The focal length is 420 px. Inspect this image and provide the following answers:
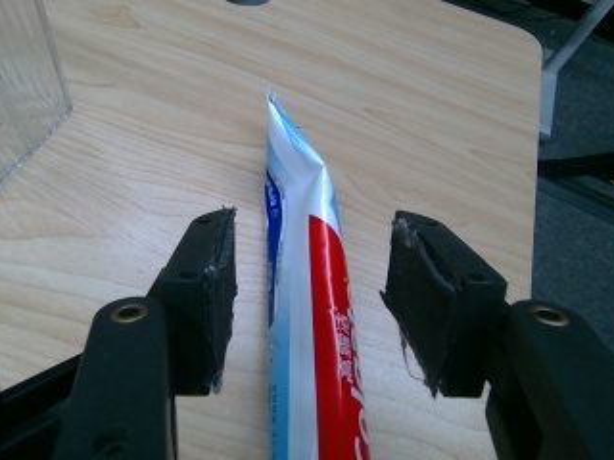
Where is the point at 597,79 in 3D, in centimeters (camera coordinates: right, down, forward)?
(98.6, -51.4, 147.9)

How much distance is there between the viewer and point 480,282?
7.4cm

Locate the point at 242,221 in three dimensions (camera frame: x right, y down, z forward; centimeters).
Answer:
(-3.5, -0.5, 22.3)

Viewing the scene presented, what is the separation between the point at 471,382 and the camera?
0.081 metres

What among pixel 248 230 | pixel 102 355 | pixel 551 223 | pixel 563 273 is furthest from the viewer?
pixel 551 223

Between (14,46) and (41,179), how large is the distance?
0.217 ft

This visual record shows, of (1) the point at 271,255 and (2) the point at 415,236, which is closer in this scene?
(2) the point at 415,236

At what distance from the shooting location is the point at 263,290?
8.09 inches

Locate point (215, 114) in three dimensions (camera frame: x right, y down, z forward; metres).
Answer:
(-0.058, -0.073, 0.260)

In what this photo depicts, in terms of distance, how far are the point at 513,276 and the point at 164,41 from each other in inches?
10.70

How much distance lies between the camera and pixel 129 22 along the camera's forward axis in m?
0.292

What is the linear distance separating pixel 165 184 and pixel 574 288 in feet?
3.478

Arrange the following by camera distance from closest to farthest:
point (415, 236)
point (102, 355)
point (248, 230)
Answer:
point (102, 355) → point (415, 236) → point (248, 230)

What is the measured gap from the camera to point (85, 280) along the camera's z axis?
19.1 centimetres

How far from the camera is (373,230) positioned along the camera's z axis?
236 mm

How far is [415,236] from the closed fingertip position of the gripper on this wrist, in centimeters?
3.0

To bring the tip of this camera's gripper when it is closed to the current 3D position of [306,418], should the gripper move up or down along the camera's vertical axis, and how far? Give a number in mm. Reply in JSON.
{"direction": "down", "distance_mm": 59}

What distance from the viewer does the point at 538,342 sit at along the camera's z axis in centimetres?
6.4

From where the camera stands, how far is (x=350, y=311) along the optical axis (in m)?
0.168

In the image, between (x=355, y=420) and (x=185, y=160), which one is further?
(x=185, y=160)

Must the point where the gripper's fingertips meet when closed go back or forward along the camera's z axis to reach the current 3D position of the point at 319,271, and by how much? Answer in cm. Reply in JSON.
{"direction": "forward", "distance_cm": 5.7}

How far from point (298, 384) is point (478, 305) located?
0.094 meters

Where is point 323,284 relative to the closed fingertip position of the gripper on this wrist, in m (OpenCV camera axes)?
(0.005, 0.015, 0.054)

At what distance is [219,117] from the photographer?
259 millimetres

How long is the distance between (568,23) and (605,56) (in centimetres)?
27.9

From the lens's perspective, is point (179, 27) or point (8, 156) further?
point (179, 27)

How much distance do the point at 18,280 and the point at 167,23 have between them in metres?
0.211
